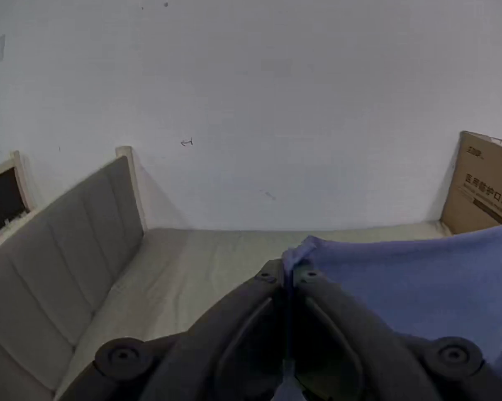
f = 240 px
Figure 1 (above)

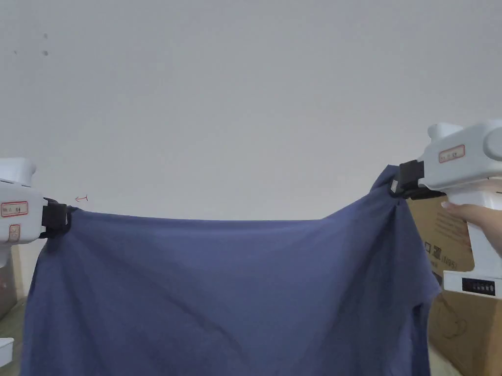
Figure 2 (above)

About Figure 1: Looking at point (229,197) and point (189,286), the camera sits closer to point (189,286).
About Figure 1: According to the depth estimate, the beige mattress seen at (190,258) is 88.9 centimetres from the camera.
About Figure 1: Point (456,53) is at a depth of 60.7 centimetres.
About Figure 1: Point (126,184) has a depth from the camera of 88.9 centimetres.
